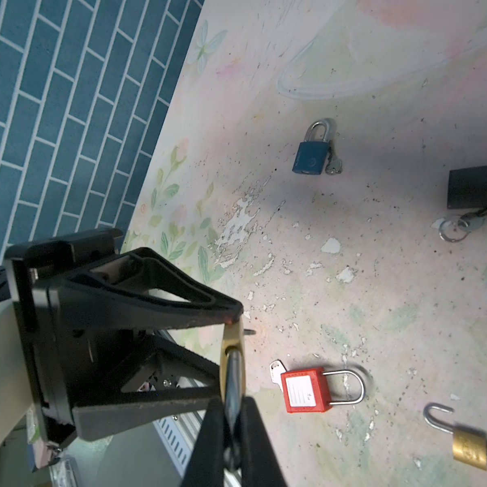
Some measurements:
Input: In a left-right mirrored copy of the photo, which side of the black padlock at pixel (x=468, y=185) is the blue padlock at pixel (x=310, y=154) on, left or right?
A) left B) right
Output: B
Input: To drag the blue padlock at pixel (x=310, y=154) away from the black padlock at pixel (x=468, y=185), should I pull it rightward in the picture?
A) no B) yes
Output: A
